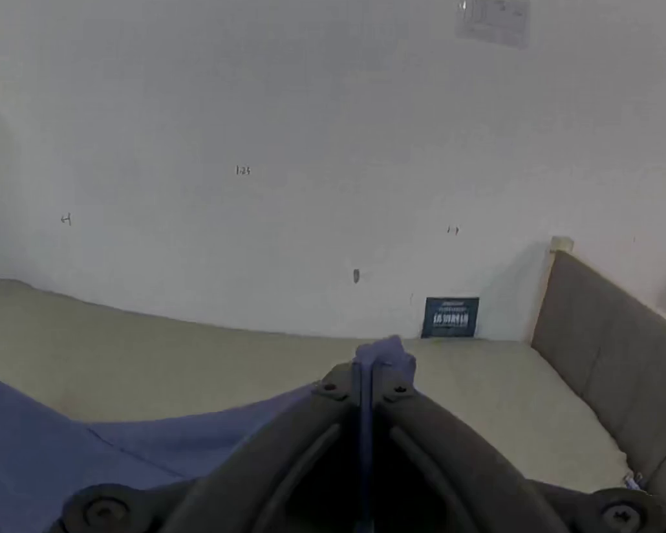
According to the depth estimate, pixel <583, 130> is 89.7 centimeters from the camera.
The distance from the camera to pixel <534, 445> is 64.4 centimeters.
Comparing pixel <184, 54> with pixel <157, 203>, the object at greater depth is pixel <157, 203>.
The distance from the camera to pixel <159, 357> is 90.3 centimeters.
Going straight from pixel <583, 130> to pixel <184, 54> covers 120.9 centimeters.
